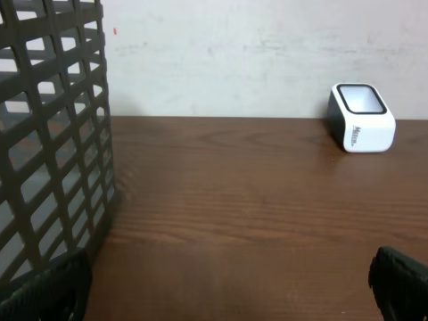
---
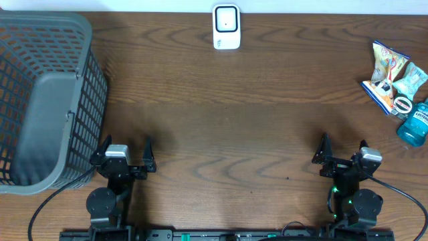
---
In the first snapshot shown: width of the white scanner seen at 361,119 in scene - 4.9 in
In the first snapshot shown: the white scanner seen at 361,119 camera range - 17.9 in
